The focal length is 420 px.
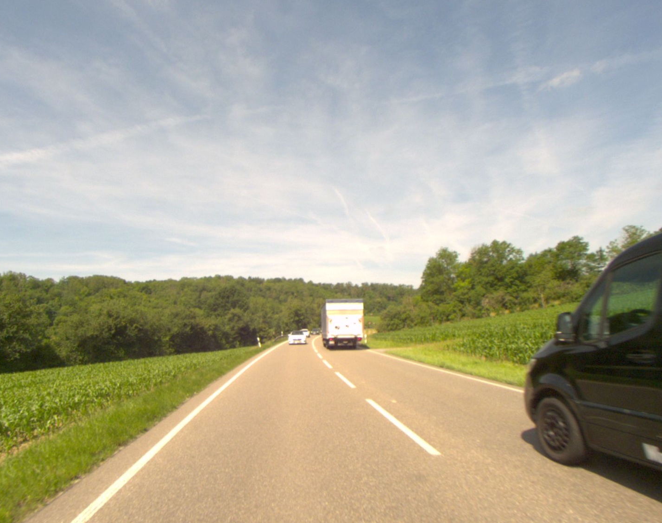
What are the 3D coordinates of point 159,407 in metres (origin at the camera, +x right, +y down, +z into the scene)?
(-3.49, 2.93, 7.88)

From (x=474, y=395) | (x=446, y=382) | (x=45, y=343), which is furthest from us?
(x=45, y=343)

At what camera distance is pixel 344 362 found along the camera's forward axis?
2011cm

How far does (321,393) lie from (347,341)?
58.0 ft

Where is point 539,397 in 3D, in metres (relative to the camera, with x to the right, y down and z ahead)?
(4.63, 3.07, 9.73)

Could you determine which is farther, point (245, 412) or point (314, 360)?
point (314, 360)

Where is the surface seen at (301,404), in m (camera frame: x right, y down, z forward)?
(-0.64, 3.15, 8.97)

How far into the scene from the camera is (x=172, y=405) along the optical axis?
821 centimetres

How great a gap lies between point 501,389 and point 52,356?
60.7m

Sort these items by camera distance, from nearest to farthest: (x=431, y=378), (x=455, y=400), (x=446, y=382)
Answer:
(x=455, y=400), (x=446, y=382), (x=431, y=378)

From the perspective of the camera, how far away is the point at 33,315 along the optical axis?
158ft

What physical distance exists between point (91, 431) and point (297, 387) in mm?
6093

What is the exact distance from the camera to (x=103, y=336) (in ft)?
201

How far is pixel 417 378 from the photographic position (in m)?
13.4

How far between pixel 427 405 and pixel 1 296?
184 ft

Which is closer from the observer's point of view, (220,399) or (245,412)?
(245,412)

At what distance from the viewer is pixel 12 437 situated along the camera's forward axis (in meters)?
7.82

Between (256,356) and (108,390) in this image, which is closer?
(108,390)

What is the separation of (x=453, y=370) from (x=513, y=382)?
3.46m

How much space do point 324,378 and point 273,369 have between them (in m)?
3.97

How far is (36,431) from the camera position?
870 centimetres

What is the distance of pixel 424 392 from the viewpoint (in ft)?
35.1

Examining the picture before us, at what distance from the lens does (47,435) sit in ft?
25.8
